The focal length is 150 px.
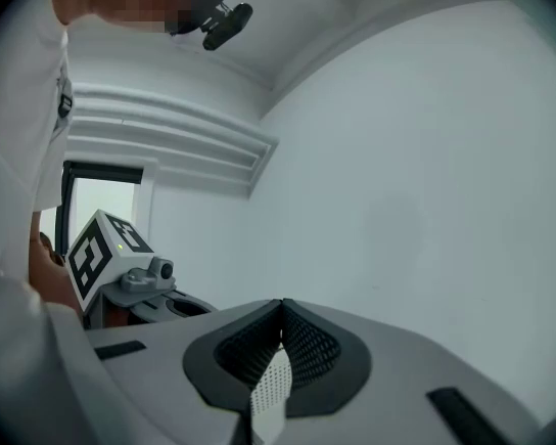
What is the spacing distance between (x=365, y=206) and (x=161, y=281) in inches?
29.82

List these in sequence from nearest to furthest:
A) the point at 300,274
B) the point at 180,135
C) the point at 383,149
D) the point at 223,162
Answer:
the point at 383,149
the point at 300,274
the point at 180,135
the point at 223,162

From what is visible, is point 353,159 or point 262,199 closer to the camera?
point 353,159

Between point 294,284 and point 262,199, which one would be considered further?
point 262,199

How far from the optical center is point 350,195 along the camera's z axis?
0.727m

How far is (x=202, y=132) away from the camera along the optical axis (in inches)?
44.41

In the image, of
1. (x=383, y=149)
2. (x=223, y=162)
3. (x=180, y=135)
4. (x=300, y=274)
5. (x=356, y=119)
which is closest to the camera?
(x=383, y=149)

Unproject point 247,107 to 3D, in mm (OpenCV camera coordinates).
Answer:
(-370, -1350, 1586)

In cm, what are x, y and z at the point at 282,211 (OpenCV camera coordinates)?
(3.4, -8.4, 114.7)

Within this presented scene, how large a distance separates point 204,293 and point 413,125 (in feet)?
6.184

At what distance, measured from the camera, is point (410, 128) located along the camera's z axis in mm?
482

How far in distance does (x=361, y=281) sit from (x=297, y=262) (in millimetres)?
427

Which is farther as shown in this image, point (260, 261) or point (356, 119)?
point (260, 261)

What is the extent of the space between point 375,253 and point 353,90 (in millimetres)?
939

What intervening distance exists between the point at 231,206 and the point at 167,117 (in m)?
0.959

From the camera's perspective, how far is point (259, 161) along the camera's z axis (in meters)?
1.513

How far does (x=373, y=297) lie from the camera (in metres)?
0.578

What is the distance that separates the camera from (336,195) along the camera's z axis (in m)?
0.789

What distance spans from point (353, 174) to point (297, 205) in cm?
41.4

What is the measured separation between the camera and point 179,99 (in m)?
0.800

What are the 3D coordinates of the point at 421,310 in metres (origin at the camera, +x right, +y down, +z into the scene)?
(0.548, 0.339, 0.405)

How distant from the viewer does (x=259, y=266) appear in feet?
4.396

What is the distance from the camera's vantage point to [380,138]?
59.7 centimetres
